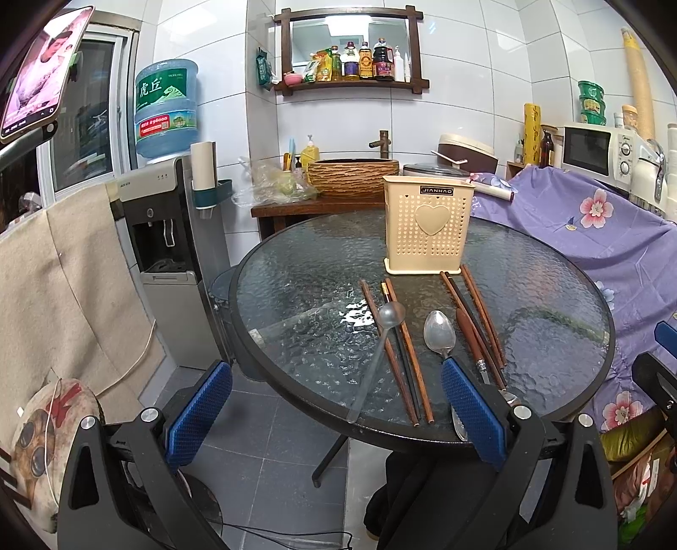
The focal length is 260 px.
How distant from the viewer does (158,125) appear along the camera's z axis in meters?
0.602

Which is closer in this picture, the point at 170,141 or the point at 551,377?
the point at 551,377

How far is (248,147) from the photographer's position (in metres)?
0.868

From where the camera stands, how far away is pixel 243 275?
0.450 metres

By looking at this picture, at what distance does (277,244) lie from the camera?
0.579 m

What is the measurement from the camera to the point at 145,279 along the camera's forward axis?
0.850 meters

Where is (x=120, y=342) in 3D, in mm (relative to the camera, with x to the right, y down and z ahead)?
(-851, 228, 731)

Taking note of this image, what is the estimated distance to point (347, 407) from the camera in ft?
0.703

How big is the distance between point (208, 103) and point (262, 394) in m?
1.249

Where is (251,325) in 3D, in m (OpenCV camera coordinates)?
(-0.114, 0.054, 0.326)

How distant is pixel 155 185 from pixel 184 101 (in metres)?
0.330

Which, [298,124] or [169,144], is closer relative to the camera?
[169,144]

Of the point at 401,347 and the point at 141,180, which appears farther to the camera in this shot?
the point at 141,180

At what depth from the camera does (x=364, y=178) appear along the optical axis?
894 mm

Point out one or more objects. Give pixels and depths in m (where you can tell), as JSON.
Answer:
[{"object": "round glass table", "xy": [297, 296]}, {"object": "water dispenser", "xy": [165, 236]}, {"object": "cream perforated utensil holder", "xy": [428, 226], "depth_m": 0.379}, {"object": "slim spoon", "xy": [377, 360], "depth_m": 0.264}, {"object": "basket sink", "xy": [351, 178], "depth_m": 0.891}]

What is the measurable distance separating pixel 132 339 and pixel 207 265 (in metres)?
0.465

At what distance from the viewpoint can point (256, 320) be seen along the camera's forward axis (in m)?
0.333

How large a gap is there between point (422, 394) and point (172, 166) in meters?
0.879
